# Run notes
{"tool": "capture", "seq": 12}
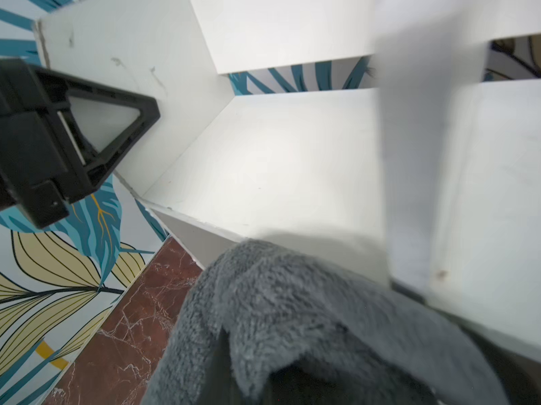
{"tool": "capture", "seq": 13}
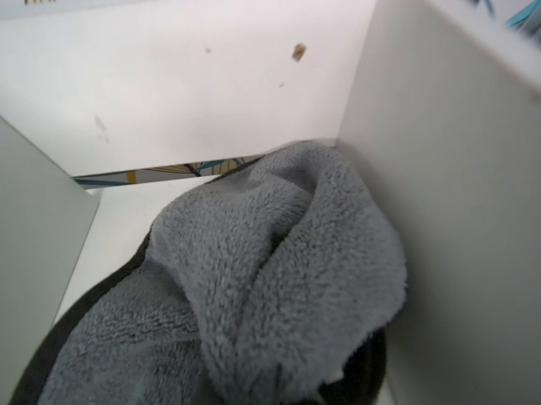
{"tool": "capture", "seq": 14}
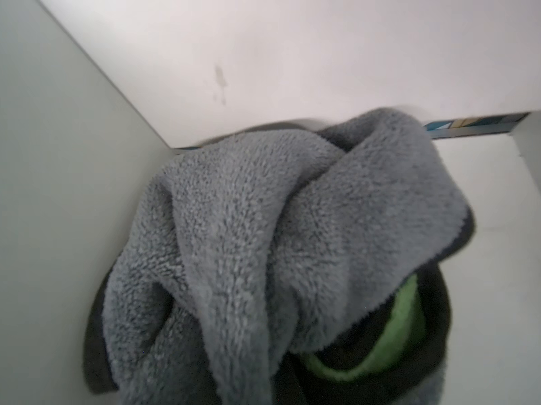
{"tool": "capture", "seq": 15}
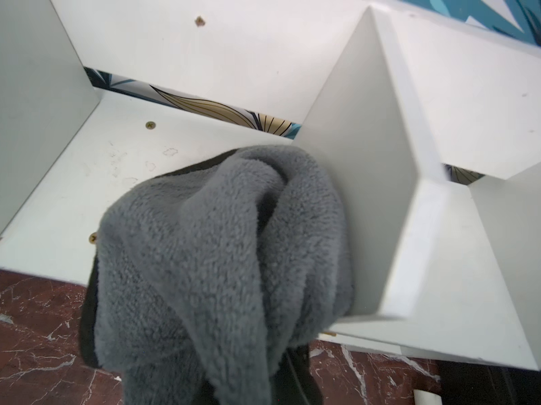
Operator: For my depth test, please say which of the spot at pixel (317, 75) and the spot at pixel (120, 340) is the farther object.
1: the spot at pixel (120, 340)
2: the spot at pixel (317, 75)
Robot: 2
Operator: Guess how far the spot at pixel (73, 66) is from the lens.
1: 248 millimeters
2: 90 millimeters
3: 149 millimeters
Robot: 3
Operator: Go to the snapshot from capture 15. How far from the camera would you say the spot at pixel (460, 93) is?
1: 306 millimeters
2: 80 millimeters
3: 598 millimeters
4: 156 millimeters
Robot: 4
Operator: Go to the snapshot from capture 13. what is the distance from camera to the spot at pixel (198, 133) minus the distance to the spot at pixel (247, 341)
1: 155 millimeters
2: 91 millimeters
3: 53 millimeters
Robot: 3
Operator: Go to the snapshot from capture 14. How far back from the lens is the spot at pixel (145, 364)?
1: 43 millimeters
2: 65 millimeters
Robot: 2
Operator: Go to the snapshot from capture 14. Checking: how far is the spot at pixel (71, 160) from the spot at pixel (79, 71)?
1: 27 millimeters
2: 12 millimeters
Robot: 1
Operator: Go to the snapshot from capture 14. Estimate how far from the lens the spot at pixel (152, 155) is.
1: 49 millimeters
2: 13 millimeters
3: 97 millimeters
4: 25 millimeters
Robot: 3
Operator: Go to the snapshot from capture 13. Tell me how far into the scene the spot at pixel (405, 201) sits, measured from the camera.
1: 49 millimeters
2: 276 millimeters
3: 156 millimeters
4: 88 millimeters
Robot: 4
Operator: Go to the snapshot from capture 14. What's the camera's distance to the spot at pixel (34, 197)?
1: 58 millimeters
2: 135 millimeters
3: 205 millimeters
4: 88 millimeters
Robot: 1
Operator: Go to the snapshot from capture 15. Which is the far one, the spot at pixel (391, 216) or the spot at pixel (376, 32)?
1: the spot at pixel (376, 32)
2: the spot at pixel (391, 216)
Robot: 1
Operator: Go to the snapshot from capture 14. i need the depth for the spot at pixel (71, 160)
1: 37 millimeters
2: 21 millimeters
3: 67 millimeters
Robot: 3
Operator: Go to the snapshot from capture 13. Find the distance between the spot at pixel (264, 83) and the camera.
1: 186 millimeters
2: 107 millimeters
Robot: 2
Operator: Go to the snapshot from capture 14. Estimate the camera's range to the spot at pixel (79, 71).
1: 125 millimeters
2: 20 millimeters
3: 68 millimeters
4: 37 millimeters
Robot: 3
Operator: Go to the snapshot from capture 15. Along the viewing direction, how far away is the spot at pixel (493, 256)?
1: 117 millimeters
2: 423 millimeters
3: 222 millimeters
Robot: 3
